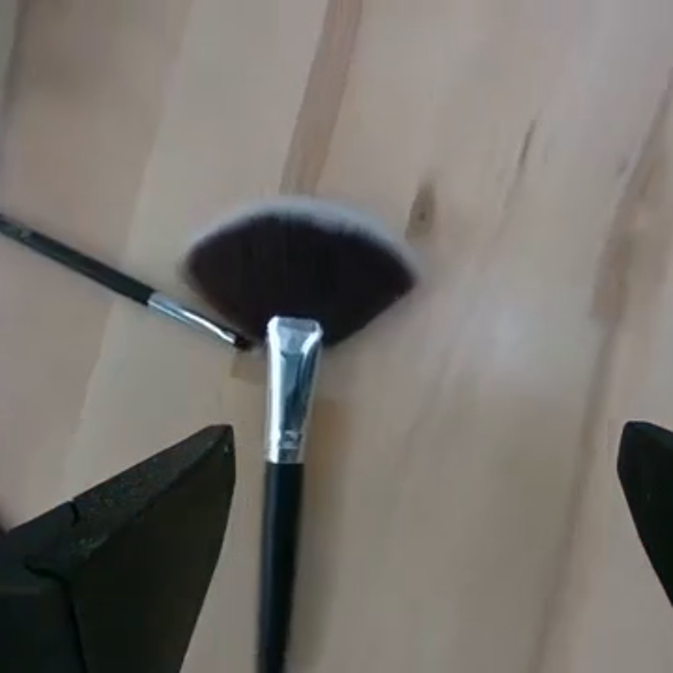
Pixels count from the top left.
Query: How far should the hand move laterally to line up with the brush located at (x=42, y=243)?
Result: Approximately 118 mm to the left.
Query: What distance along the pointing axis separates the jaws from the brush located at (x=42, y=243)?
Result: 97 mm forward.
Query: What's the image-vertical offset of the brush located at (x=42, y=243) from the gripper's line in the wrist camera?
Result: Go 19 mm up.
